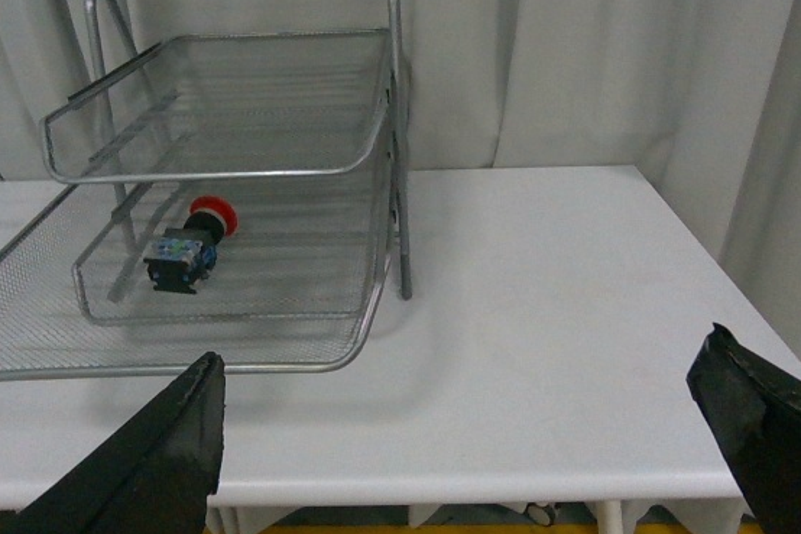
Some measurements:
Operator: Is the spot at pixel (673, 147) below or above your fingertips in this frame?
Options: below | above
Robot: above
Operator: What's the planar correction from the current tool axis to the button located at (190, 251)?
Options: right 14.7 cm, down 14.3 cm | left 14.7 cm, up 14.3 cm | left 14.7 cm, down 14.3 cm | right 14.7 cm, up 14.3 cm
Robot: left 14.7 cm, down 14.3 cm
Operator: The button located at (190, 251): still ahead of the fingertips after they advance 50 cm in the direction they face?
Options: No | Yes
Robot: No
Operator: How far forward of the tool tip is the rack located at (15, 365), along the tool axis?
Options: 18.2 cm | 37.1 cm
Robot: 18.2 cm
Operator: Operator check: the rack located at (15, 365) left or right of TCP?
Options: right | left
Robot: left
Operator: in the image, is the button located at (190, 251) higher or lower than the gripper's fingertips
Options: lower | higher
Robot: higher
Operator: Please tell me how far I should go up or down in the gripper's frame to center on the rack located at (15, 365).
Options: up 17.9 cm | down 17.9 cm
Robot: down 17.9 cm
